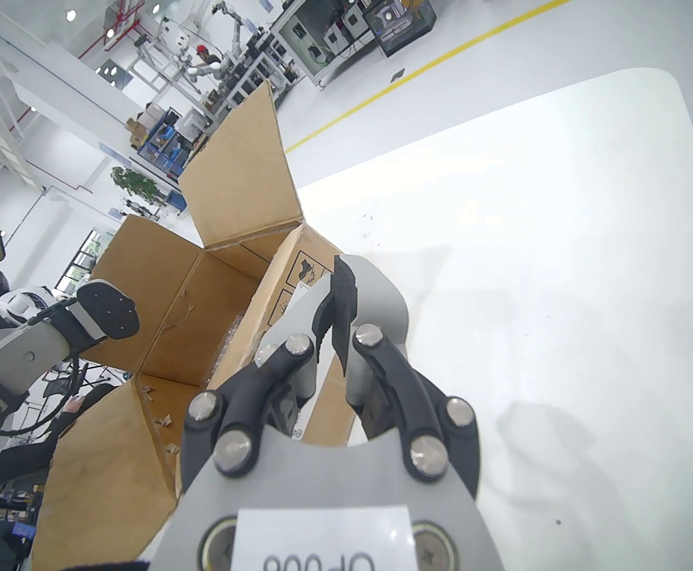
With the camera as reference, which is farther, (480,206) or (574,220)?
(480,206)

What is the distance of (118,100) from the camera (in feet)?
15.852

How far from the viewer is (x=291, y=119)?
3.621 metres

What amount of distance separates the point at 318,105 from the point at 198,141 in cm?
302.1

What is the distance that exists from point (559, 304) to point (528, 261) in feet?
0.162

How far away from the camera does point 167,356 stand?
0.409 m

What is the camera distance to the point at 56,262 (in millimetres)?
5550

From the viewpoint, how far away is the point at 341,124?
2389 mm

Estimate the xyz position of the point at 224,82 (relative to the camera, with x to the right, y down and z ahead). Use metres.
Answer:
(-2.004, -3.272, 4.353)

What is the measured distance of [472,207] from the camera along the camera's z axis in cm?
31.4

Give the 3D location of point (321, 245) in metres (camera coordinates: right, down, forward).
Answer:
(-0.018, -0.025, 0.240)

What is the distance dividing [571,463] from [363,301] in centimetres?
20.6

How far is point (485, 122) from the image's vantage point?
0.361m

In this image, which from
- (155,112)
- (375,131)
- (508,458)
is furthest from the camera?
(155,112)

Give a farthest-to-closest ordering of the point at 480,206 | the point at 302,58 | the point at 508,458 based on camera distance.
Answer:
the point at 302,58, the point at 480,206, the point at 508,458

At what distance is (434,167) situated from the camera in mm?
391

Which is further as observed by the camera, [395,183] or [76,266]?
[76,266]

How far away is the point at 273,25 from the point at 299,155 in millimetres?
1616

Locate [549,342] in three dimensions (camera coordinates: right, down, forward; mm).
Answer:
(170, 57, 203)

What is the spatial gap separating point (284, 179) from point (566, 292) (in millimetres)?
263

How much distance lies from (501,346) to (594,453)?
94mm

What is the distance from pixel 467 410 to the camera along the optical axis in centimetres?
6.7

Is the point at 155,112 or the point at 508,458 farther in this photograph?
the point at 155,112
